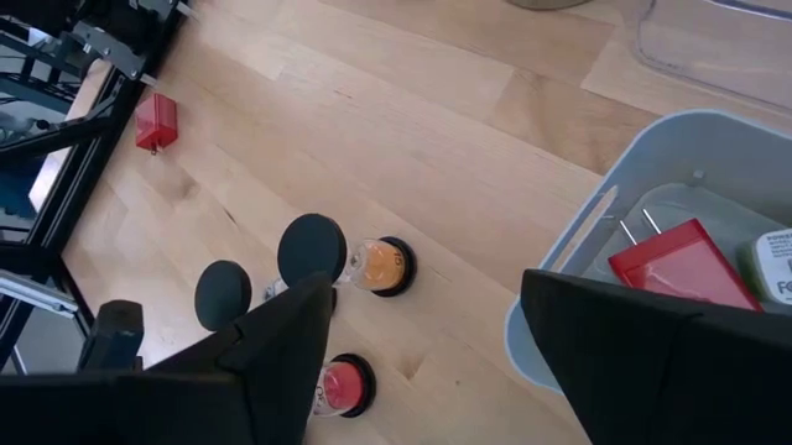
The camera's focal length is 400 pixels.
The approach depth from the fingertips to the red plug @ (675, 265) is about 3 inches.
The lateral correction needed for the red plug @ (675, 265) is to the right.
